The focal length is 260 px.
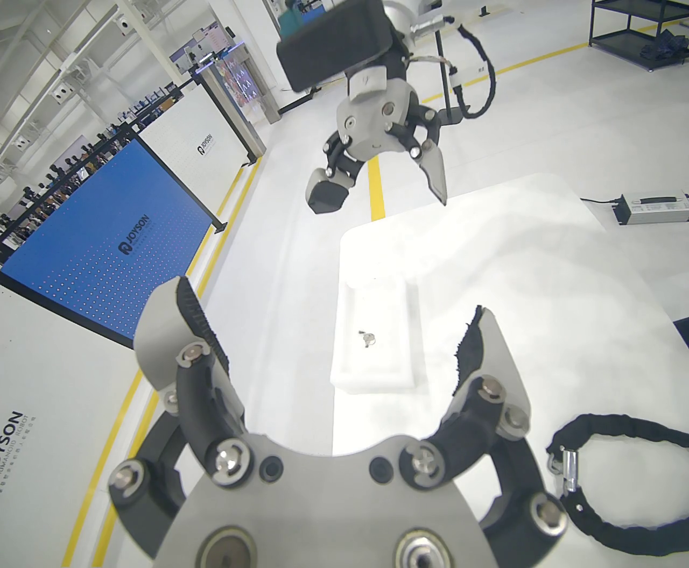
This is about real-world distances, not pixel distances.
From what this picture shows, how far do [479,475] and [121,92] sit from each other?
6.676 m

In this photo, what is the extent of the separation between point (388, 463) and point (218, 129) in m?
3.876

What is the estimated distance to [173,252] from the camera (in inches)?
87.24

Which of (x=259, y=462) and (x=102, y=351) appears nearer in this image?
(x=259, y=462)

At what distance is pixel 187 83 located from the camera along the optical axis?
107.72 inches

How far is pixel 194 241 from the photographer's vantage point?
2.455 meters

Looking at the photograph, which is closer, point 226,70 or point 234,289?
point 234,289

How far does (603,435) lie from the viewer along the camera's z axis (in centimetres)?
32.3

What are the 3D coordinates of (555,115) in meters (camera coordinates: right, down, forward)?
(1.577, -1.204, 1.654)

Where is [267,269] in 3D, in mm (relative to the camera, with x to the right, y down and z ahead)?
(-481, -148, 1996)

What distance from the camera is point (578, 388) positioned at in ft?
1.237

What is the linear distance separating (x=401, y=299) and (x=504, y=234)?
29.5cm

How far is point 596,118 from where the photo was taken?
1.480m

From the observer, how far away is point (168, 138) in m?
2.381

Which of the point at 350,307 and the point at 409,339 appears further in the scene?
the point at 350,307

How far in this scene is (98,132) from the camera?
14.031 feet

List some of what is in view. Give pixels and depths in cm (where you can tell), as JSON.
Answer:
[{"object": "small silver padlock", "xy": [570, 468], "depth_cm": 30.7}, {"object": "shallow white tray", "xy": [377, 382], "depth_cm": 47.6}, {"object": "black sleeved chain", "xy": [592, 425]}, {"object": "small key", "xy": [368, 339], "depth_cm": 56.7}]

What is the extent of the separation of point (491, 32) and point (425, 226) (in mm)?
4172
